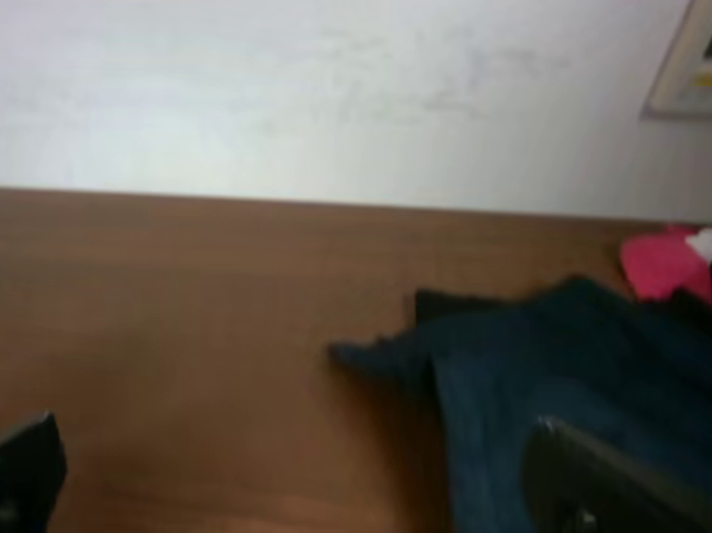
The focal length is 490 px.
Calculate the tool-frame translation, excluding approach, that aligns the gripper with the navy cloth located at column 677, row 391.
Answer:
right by 28.3 centimetres, down by 16.6 centimetres
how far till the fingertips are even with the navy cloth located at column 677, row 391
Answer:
approx. 21.5 centimetres
